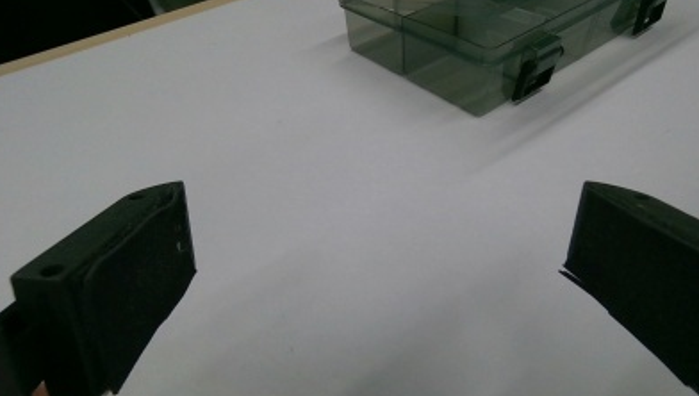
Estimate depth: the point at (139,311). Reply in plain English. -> Seen from the camera, the point at (139,311) lies at a depth of 70 mm.
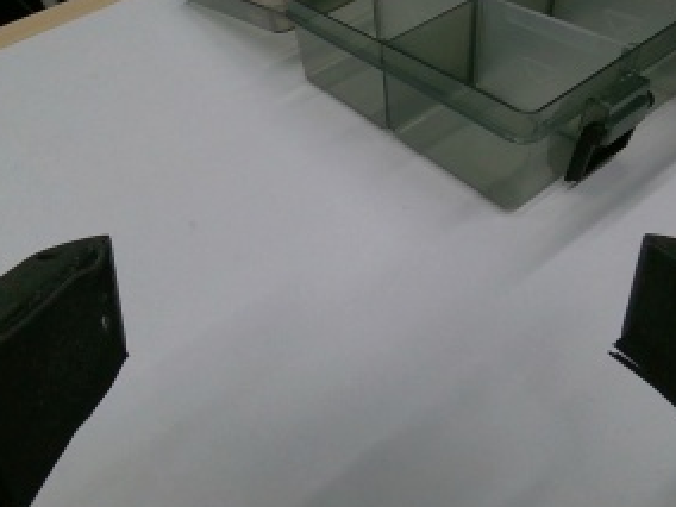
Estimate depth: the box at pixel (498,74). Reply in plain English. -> Seen from the camera, the box at pixel (498,74) lies at a depth of 209 mm.
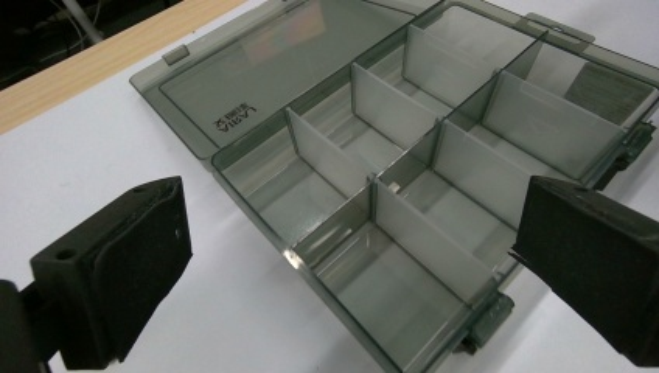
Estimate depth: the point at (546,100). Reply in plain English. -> Seen from the camera, the point at (546,100) lies at a depth of 171 mm.
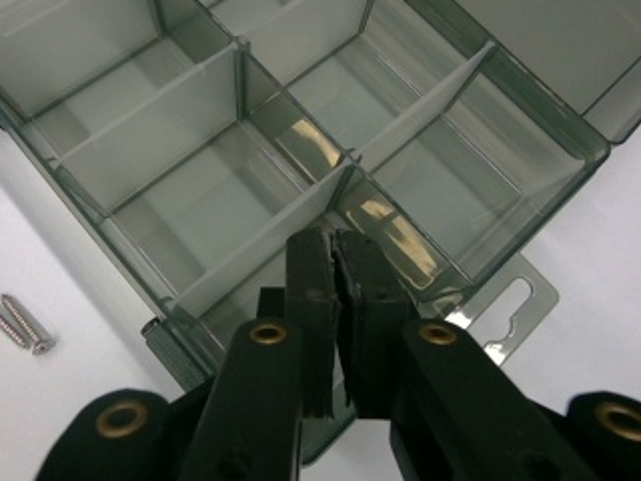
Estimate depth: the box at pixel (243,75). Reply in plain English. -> Seen from the camera, the box at pixel (243,75) lies at a depth of 138 mm.
